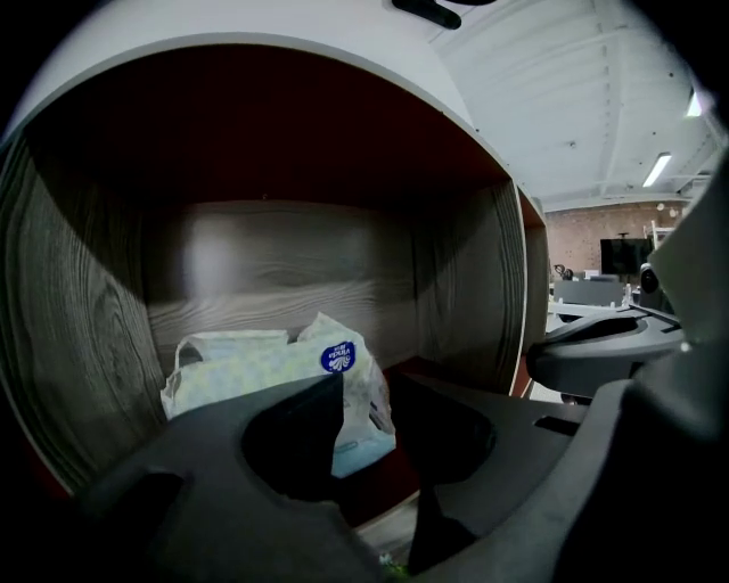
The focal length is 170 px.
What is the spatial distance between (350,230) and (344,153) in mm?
92

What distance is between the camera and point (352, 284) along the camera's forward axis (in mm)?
183

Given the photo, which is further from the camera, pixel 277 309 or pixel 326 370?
pixel 277 309

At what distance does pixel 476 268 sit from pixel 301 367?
0.567ft

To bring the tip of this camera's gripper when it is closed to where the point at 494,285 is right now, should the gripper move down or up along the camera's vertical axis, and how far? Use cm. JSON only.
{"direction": "up", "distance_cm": 5.9}

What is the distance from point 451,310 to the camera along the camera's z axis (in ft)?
0.605

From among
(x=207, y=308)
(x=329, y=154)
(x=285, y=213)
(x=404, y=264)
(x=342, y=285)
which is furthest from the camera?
(x=404, y=264)

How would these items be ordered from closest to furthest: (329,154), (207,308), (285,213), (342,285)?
(329,154)
(207,308)
(285,213)
(342,285)

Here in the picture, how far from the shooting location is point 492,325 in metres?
0.142

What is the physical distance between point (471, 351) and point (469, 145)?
7.24 inches

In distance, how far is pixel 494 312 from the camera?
139 millimetres

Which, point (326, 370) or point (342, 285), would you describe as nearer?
point (326, 370)

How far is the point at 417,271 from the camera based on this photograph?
0.225 meters

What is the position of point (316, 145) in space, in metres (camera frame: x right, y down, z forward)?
(-0.028, -0.082, 0.078)

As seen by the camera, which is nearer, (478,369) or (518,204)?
(518,204)

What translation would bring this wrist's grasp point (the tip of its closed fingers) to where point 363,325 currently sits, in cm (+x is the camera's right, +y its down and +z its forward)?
(-1.1, -1.5, 8.2)

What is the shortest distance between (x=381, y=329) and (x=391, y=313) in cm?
2.4

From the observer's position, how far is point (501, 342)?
0.438ft

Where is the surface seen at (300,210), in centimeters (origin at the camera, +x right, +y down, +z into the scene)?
(-6.4, -7.8, 15.1)

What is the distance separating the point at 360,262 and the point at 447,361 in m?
0.159

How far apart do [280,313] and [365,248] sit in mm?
111

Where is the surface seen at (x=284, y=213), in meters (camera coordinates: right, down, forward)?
(-0.077, -0.072, 0.144)

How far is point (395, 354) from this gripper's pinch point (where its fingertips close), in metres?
0.117

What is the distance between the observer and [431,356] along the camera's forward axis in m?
0.217

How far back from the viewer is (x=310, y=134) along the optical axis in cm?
6.9

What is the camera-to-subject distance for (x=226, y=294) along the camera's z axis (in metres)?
0.123

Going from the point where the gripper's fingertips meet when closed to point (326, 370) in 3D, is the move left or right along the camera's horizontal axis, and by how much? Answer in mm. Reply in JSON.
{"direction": "left", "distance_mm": 35}
